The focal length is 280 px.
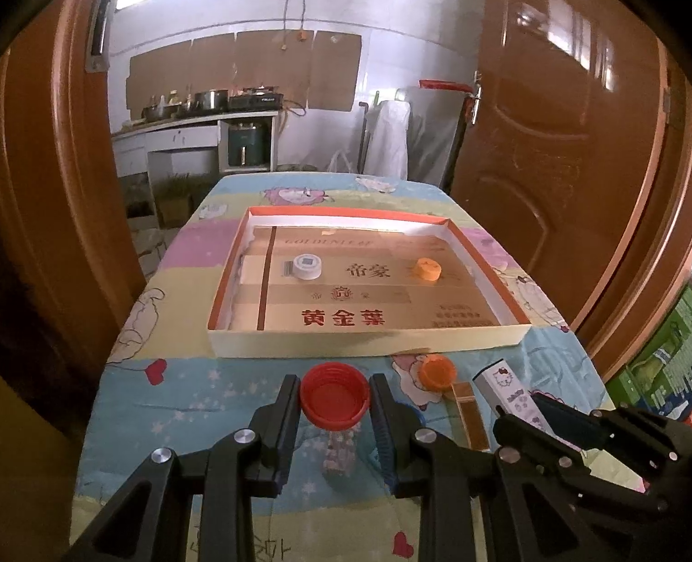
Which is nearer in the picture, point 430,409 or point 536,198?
point 430,409

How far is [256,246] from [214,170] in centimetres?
172.7

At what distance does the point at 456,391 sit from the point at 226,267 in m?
0.228

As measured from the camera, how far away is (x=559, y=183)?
542 mm

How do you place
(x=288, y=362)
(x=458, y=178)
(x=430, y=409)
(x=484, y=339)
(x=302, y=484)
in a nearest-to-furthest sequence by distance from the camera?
(x=302, y=484), (x=430, y=409), (x=288, y=362), (x=484, y=339), (x=458, y=178)

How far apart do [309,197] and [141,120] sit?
1.749 m

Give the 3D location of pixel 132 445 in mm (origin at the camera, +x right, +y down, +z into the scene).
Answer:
(-150, 110, 128)

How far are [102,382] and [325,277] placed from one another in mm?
245

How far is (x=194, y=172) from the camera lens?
1693mm

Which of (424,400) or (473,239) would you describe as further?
(473,239)

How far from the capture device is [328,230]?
1.282 ft

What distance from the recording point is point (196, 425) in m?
0.155

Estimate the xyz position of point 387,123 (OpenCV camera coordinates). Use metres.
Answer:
(0.219, -0.828, 1.298)

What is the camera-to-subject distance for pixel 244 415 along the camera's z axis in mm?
170

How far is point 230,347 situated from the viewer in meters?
0.198

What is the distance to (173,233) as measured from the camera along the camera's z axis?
1.599 meters

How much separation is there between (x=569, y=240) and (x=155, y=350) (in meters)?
0.800

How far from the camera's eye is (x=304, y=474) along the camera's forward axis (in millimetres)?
144

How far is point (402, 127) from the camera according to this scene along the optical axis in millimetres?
1302

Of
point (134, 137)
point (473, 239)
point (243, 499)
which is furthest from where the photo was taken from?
point (134, 137)

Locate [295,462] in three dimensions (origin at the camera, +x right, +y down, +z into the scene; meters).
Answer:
(-0.032, 0.115, 0.150)

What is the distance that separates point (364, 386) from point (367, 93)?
7.319 feet

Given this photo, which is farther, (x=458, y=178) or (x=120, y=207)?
(x=458, y=178)
